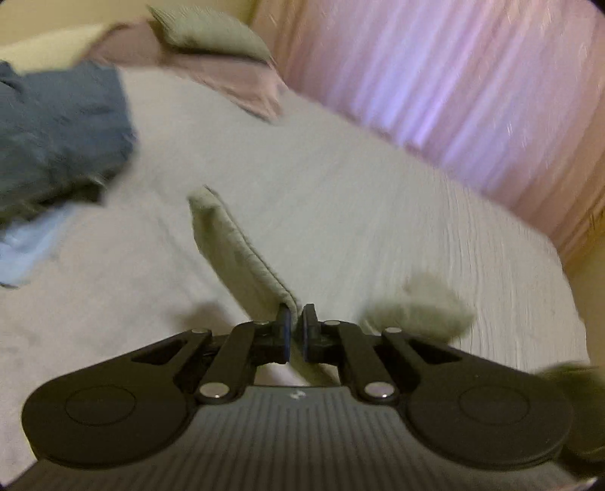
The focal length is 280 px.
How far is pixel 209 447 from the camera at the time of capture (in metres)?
0.042

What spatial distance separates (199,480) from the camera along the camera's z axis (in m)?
0.034

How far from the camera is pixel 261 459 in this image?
0.041 metres

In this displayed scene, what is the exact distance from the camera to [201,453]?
0.132 feet

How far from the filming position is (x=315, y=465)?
1.57 inches

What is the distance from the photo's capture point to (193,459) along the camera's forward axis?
3.8 cm

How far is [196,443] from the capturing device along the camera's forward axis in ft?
0.139

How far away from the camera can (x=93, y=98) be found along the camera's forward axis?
0.841 ft
